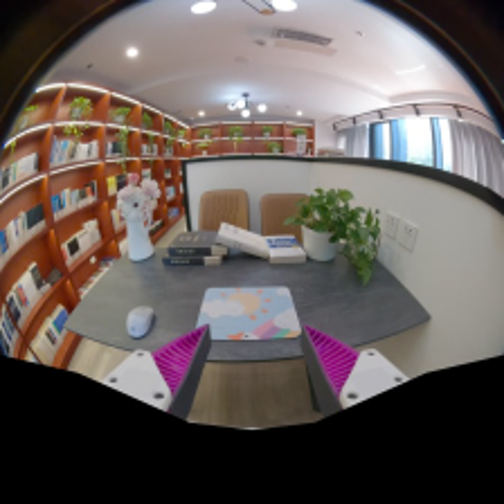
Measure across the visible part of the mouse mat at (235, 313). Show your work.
Physical size ≈ 25.9 cm
Endpoints: (198, 315), (295, 311)
Size in the image = √((295 - 198)² + (315 - 311)²) = 97 px
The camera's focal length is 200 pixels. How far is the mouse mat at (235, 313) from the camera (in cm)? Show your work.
Distance = focal length × physical size / size in the image = 200 × 25.9 / 97 = 53.4 cm
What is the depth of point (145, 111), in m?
2.083
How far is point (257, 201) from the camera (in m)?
1.719
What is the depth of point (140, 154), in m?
2.181
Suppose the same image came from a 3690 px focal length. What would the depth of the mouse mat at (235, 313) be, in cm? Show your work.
Distance = focal length × physical size / size in the image = 3690 × 25.9 / 97 = 985.3 cm
